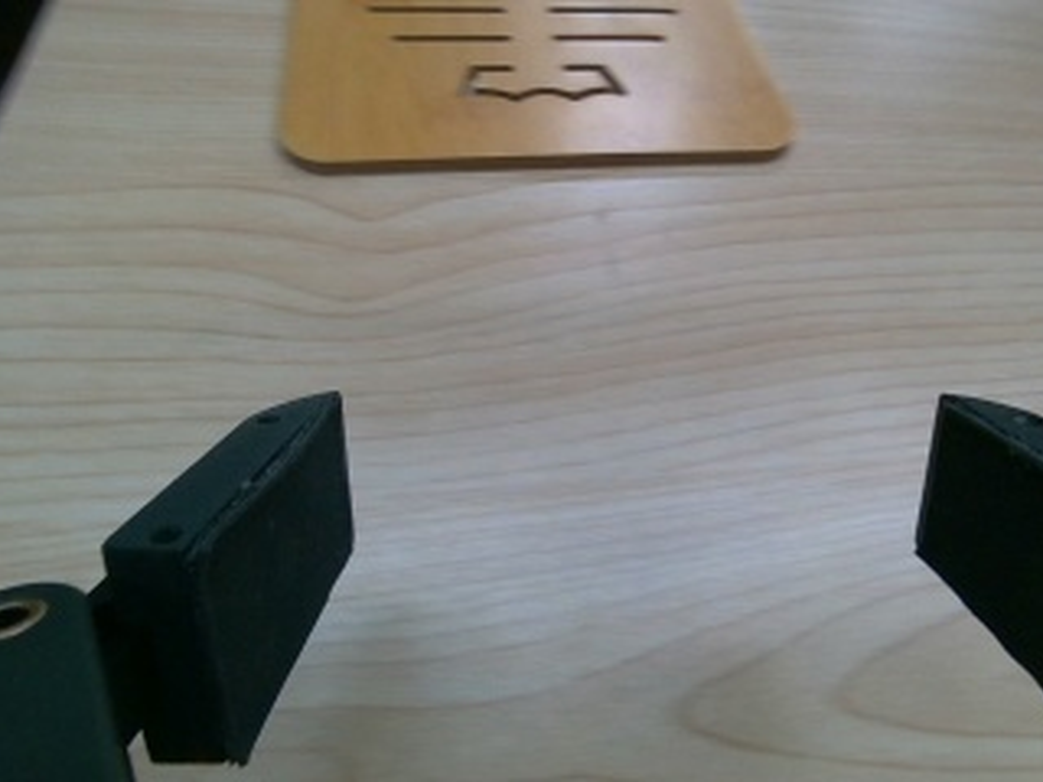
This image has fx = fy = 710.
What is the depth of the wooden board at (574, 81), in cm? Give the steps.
Actual span ≈ 13.7 cm
Edge pixels: (288, 81), (767, 81)
Span in the image = 767 − 288 = 479 px
Depth = focal length × actual span / span in the image = 710 × 13.7 / 479 = 20.3 cm
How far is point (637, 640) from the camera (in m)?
0.125
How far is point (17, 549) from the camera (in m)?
0.123
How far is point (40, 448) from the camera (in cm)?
13.3
